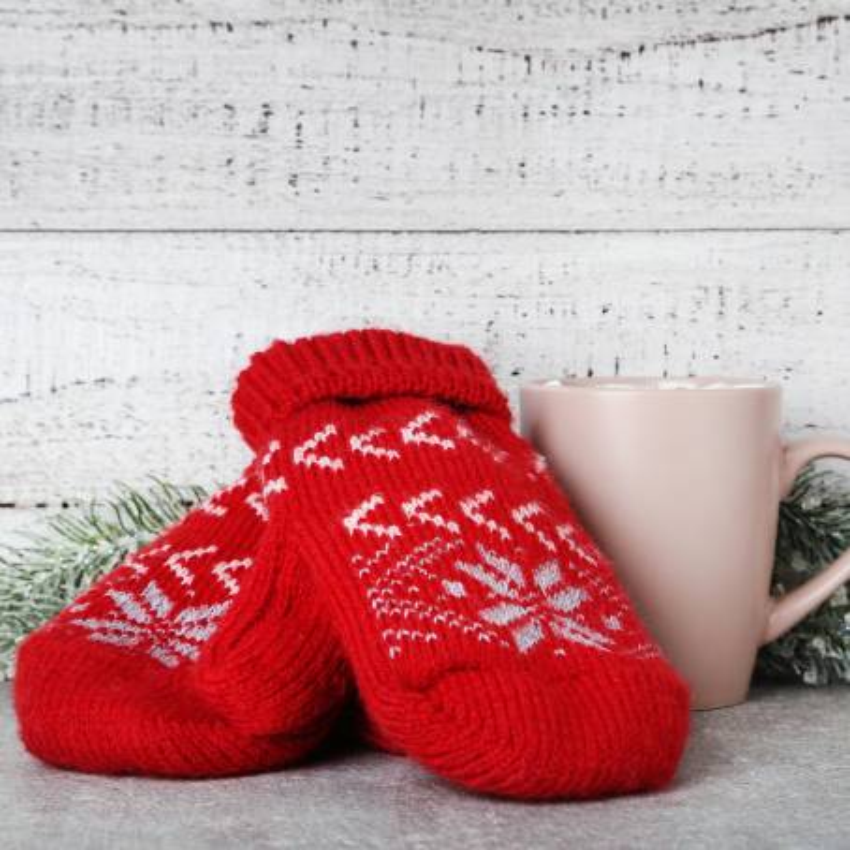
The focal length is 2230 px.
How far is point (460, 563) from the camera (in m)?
0.646
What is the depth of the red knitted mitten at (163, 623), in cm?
65.0
